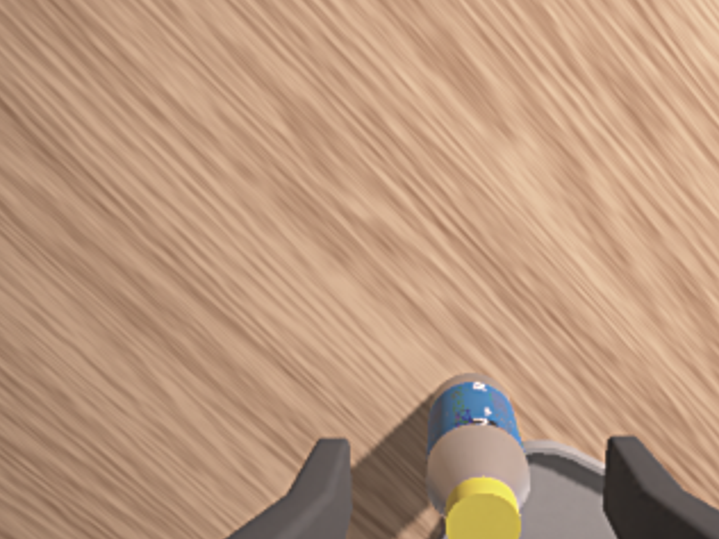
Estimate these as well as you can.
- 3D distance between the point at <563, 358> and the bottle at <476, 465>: 4 in
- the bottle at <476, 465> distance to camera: 11 in
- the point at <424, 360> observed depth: 14 in
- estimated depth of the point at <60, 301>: 15 in
